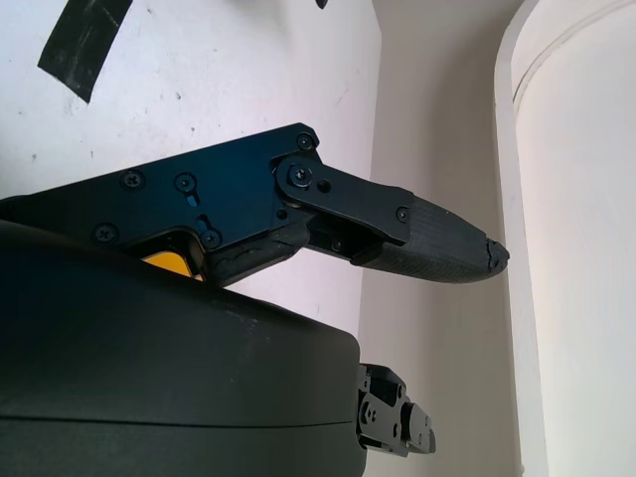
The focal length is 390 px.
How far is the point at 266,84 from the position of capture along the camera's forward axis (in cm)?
41.8

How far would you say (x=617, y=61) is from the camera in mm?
1046

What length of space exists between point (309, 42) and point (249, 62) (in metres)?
0.180

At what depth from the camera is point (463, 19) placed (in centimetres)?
101.8

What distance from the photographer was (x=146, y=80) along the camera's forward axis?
261 millimetres

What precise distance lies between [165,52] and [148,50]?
0.016 m

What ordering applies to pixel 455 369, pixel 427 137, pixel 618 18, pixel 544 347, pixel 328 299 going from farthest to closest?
pixel 618 18
pixel 427 137
pixel 544 347
pixel 455 369
pixel 328 299

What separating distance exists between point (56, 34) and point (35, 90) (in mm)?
36

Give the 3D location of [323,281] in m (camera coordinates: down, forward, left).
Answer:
(0.059, 0.554, 0.004)

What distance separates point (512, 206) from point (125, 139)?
71.3 cm

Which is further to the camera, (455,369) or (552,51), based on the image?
(552,51)

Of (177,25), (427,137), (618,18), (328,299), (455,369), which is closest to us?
(177,25)

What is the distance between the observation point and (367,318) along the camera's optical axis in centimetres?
68.6

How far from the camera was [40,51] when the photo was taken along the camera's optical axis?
7.78 inches

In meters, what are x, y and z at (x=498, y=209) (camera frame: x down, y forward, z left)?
(-0.064, 0.813, -0.359)

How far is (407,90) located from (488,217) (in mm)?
352

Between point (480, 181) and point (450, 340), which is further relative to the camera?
point (480, 181)

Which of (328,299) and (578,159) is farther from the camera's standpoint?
(578,159)

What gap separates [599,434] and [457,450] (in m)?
0.285

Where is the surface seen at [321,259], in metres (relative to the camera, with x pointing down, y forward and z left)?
(0.028, 0.549, 0.007)

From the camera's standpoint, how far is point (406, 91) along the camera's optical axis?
92.5 cm

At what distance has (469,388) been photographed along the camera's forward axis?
2.116 ft

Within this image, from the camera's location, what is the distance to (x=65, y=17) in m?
0.210
